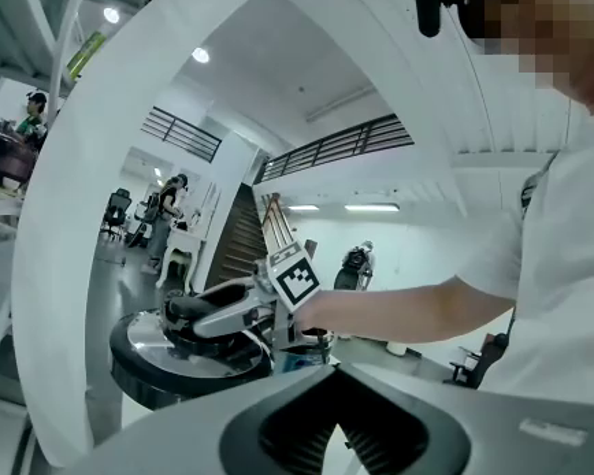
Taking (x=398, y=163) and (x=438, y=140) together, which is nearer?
(x=438, y=140)

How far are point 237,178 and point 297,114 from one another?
16.004 ft

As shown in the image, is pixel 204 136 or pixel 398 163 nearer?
pixel 398 163

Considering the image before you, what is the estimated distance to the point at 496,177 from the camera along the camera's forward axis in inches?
72.92

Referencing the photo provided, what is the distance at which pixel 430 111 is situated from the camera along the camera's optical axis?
5.168 ft

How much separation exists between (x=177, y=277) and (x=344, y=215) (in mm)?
3652

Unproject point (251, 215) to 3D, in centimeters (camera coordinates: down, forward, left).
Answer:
(-54.0, 508.2, 111.5)

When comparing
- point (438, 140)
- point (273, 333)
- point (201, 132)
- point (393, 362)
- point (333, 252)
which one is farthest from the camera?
point (201, 132)

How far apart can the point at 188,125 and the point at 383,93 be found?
18.833ft

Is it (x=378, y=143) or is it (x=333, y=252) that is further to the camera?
(x=333, y=252)

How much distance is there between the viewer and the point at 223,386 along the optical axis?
0.207m

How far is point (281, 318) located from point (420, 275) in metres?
3.469

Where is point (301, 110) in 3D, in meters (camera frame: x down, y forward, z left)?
(-4.025, 6.166, -0.059)

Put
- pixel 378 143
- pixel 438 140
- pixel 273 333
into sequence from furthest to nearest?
1. pixel 378 143
2. pixel 438 140
3. pixel 273 333

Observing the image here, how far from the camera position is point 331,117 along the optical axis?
5331 mm

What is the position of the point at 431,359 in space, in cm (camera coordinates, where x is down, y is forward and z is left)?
(182.2, 237.2, -201.4)

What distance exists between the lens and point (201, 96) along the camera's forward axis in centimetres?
542.4

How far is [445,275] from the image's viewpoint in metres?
2.696

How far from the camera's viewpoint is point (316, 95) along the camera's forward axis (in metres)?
5.347

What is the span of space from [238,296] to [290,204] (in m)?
5.648

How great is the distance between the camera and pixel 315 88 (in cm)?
511.6

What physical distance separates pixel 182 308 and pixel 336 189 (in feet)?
14.023

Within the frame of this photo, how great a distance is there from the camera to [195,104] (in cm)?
538.0
